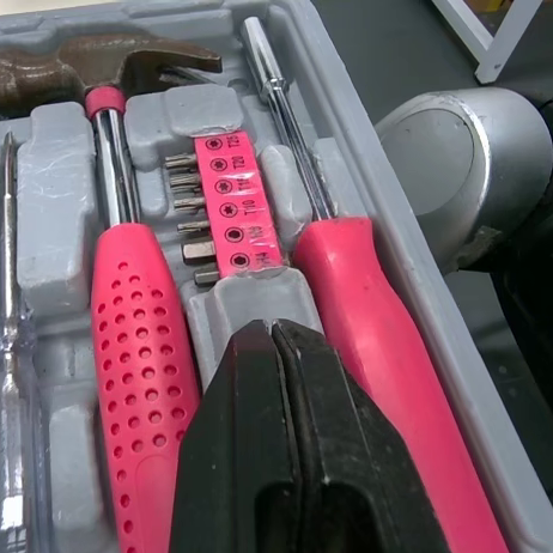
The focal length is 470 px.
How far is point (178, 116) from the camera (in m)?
0.14
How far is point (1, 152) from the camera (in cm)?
13.4
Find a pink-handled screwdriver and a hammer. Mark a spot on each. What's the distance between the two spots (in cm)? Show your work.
Pink-handled screwdriver: pixel (368, 323), depth ≈ 10.5 cm
Hammer: pixel (145, 368), depth ≈ 10.1 cm
Offset across the image ≈ 5.0 cm
Depth offset = 10.5 − 10.1 = 0.4 cm
Distance = √(offset across the image² + depth offset²) = √(5.0² + 0.4²) = 5.0 cm
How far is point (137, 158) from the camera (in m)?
0.13
